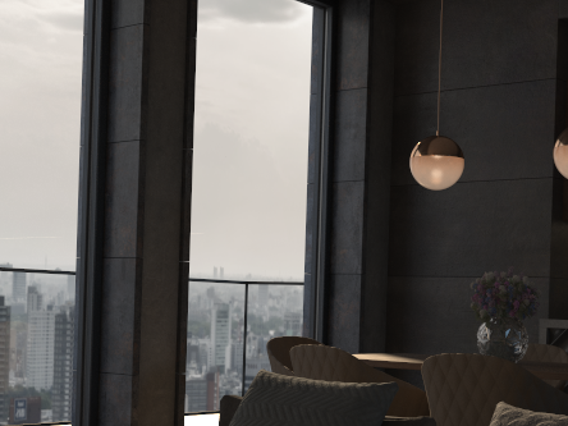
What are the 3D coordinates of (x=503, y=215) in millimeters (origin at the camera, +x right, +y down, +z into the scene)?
(1356, 18, 6967)

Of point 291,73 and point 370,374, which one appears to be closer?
point 370,374

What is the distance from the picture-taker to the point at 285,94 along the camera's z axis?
7.18m

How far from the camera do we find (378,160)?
24.4 ft

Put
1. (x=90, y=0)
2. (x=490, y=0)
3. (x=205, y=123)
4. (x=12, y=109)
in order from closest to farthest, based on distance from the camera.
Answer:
(x=12, y=109) → (x=90, y=0) → (x=205, y=123) → (x=490, y=0)

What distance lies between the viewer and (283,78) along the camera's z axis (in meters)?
7.17

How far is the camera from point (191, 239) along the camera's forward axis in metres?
6.51

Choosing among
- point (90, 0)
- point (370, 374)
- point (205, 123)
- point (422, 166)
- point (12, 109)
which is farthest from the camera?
point (205, 123)

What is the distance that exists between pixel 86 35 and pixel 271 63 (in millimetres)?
1450

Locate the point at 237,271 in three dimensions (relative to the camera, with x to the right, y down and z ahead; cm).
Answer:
(-28, 36, 679)

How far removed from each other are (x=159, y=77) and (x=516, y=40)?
2.34m

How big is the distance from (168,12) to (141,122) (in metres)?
0.64

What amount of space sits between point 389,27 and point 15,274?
3.22 metres

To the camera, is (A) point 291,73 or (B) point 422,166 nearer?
(B) point 422,166

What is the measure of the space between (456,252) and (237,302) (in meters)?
1.46

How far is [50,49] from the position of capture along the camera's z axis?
582 cm

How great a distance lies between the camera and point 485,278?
4.65 m

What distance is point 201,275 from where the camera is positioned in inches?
258

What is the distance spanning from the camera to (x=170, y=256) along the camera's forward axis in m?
6.02

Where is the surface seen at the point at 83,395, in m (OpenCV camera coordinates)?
(-1.05, 0.96, 5.88)

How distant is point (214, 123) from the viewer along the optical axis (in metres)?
6.69

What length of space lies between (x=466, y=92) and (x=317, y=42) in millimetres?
1017

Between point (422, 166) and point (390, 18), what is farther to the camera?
point (390, 18)
